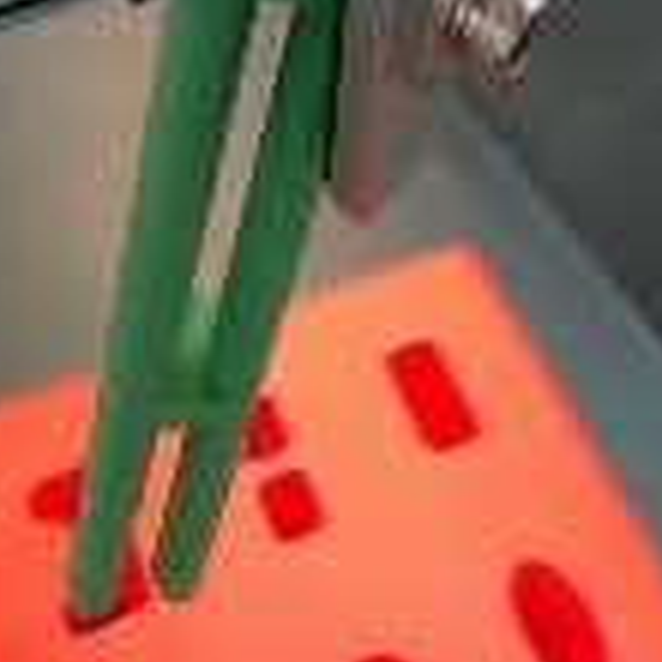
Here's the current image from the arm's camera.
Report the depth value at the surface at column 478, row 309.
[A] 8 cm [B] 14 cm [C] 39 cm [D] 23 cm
[C] 39 cm

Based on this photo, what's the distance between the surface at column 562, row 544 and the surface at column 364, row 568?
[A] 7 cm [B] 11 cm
[A] 7 cm

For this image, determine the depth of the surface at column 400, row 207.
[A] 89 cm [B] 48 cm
[B] 48 cm

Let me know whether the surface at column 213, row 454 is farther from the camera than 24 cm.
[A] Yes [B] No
[B] No

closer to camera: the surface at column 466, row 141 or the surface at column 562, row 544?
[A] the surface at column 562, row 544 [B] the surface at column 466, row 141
[A] the surface at column 562, row 544

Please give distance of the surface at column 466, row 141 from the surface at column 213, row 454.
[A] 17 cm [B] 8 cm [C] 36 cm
[C] 36 cm

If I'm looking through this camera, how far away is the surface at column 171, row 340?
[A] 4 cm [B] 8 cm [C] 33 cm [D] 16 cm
[D] 16 cm

